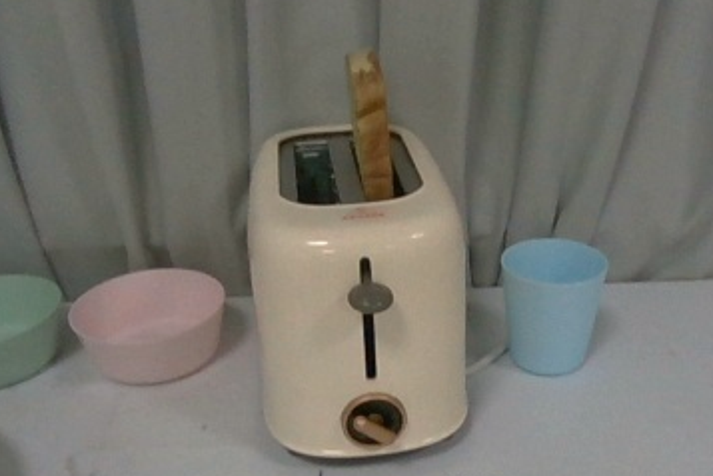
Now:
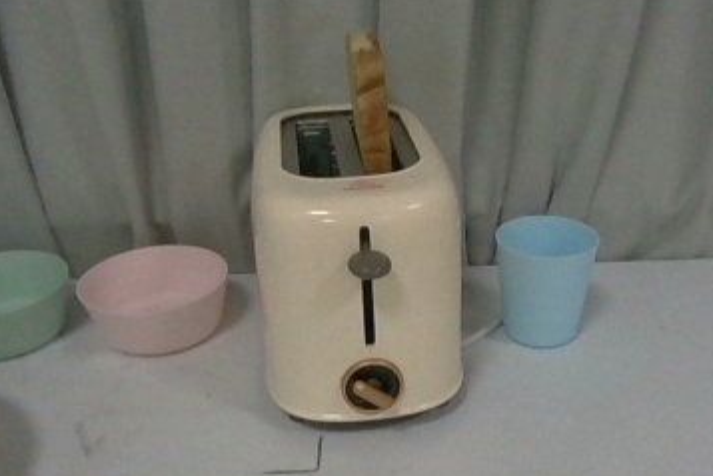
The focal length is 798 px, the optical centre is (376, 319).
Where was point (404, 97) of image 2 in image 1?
[406, 116]
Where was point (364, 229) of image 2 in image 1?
[365, 260]
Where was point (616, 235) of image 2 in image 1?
[625, 254]
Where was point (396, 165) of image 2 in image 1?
[398, 190]
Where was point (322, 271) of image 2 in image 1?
[321, 303]
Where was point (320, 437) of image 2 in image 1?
[320, 472]
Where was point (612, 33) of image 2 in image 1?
[620, 50]
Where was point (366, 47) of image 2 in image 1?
[366, 68]
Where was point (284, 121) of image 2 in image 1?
[282, 143]
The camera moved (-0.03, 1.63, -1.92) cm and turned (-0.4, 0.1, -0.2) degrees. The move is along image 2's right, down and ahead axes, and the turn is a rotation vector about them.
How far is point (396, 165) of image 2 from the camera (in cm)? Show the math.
In image 1: (398, 190)
Lens distortion: small
Corrected for the turn = (398, 190) rotated by (0.4, -0.1, 0.2) degrees = (397, 184)
Shift in y = 184 − 165 = 19 px
Pixels from centre = 184 − 319 = -135 px
Depth = (focal length × move down − pixels from centre × move ahead) / shift = (798 × 1.63 − (-135) × (-1.92)) / 19 = (1300.74 − 259.2) / 19 = 1041.54 / 19 = 54.8 cm
